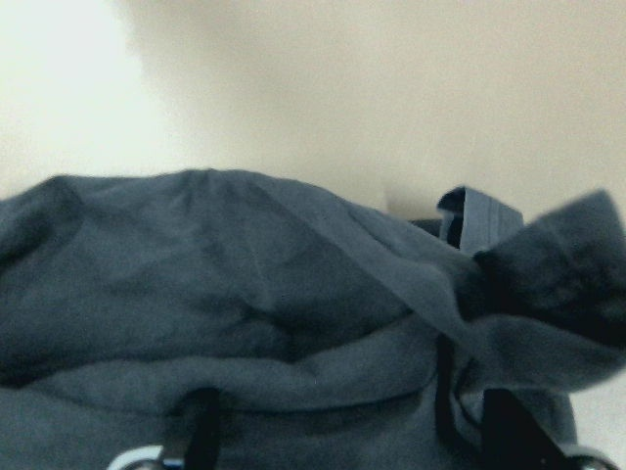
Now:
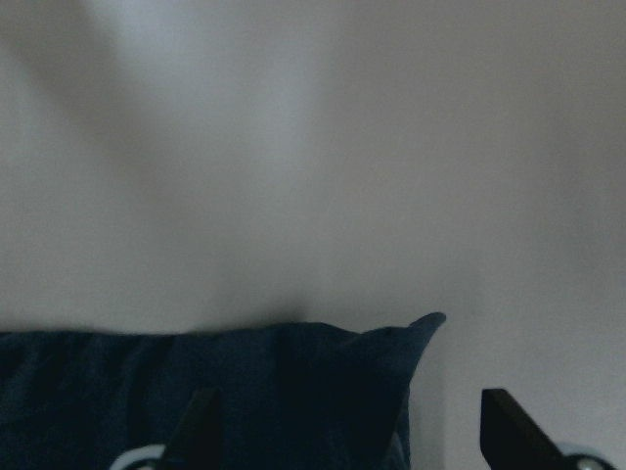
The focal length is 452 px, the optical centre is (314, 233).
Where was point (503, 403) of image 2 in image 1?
on the gripper
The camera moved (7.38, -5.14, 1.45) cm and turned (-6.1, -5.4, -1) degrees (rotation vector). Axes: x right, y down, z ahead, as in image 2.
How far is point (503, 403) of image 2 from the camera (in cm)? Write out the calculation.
In image 1: it moves with the camera, so can't triangulate
Depth by eye ≈ 12.6 cm
